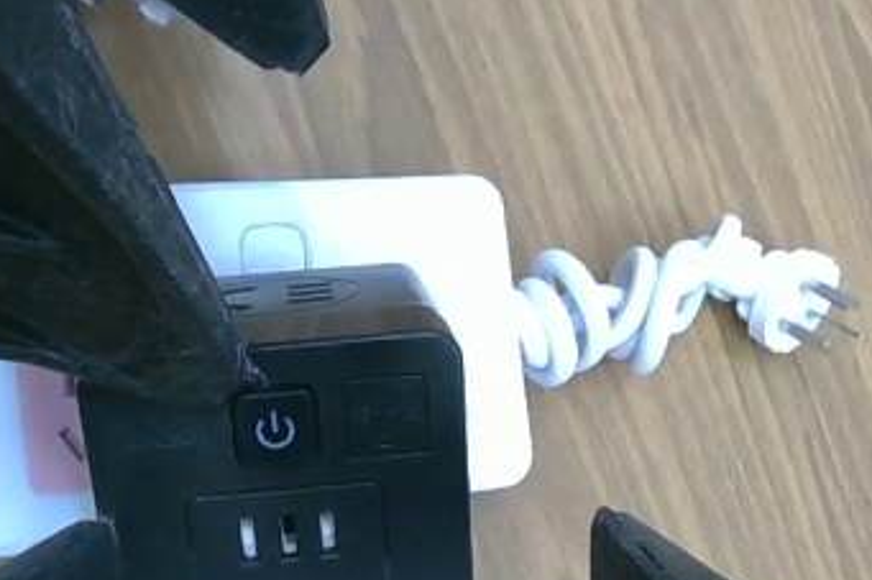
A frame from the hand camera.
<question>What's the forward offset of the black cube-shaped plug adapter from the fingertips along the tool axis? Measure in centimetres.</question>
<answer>0.9</answer>
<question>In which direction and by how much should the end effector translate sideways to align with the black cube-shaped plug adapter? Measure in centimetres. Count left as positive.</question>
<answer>1.0</answer>
